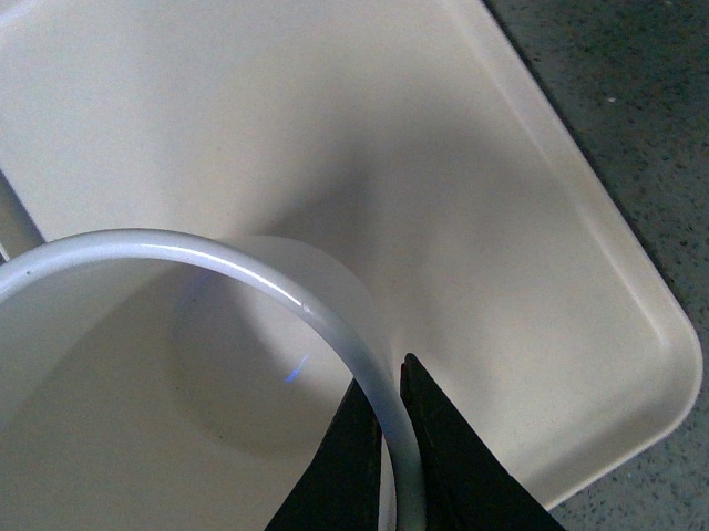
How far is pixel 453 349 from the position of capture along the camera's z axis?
0.588 feet

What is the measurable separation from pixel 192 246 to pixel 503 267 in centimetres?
14.0

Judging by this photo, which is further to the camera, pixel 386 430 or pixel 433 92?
pixel 433 92

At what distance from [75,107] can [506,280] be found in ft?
0.620

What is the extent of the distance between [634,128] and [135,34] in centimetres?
21.1

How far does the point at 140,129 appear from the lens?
178 millimetres

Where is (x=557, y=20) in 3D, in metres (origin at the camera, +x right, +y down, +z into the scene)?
(0.086, -0.106, 0.185)

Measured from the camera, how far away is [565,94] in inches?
7.25

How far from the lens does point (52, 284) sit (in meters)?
0.081

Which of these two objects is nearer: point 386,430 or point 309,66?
point 386,430

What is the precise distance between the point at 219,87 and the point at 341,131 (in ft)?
0.173

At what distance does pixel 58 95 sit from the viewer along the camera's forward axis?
0.177 meters

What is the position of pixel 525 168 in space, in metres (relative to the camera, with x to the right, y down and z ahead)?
(0.071, -0.042, 0.182)

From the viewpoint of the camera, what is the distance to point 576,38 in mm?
185

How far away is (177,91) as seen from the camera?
0.179 m

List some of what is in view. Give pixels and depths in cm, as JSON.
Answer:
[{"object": "plate", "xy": [532, 277], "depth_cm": 18.1}]

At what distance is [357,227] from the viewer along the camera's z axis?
17.9 centimetres
